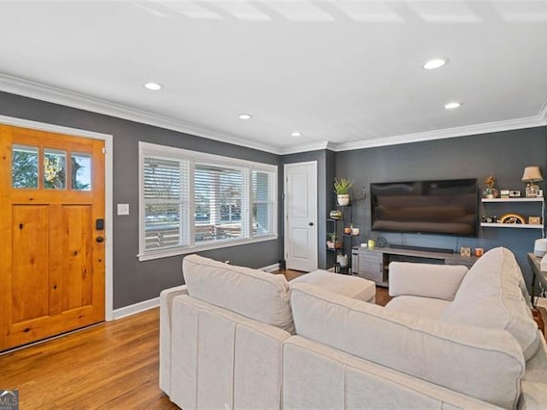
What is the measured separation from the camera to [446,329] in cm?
101

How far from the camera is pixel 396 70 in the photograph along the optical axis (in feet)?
8.05

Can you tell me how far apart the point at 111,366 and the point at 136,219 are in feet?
5.40

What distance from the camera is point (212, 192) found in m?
4.56

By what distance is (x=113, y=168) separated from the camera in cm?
329

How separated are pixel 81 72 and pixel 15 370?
2475mm

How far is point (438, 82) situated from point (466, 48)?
23.2 inches

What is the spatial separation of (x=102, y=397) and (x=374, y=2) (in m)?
3.00

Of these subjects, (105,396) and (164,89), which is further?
(164,89)

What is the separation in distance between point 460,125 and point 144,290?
4781mm

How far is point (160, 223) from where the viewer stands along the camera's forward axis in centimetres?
383

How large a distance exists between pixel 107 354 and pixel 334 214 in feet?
12.6

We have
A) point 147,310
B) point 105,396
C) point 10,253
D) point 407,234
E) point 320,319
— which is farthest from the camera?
point 407,234

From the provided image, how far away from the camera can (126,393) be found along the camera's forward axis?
2.02 meters

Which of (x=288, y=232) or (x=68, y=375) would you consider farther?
(x=288, y=232)

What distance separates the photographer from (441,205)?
4361mm

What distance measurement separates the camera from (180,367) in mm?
1786

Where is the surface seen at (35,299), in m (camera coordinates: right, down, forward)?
(-2.24, 0.89, 2.70)

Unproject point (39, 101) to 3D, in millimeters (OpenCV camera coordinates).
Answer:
(-2222, -984, 2735)

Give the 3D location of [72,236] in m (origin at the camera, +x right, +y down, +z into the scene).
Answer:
(-2.06, 0.32, 2.96)

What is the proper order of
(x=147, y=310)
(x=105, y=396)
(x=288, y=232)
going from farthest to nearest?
(x=288, y=232)
(x=147, y=310)
(x=105, y=396)

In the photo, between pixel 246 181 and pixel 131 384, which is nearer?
pixel 131 384

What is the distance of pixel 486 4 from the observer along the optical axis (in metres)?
1.66
